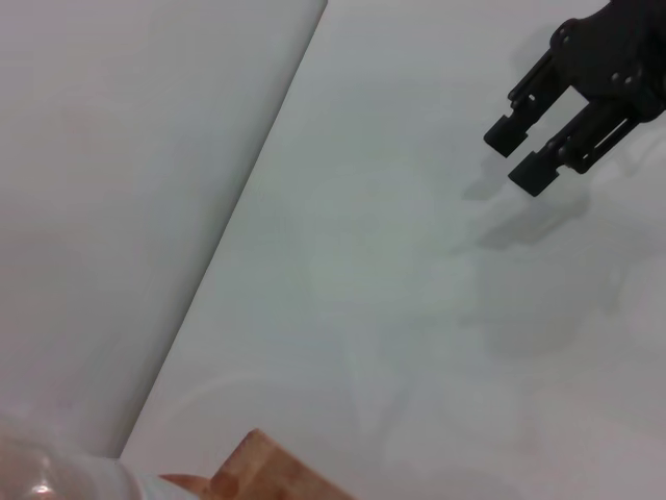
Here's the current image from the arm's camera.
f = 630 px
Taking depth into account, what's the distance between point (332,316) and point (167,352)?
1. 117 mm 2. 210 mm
1. 117 mm
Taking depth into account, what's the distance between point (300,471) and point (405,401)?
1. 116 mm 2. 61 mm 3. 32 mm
1. 116 mm
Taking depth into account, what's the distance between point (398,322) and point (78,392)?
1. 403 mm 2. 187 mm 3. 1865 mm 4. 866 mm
2. 187 mm
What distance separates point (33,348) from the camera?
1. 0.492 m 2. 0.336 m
2. 0.336 m
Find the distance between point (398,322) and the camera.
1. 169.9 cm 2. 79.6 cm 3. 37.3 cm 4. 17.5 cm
3. 37.3 cm
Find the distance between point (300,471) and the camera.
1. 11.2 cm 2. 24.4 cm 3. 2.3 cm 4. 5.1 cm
2. 24.4 cm
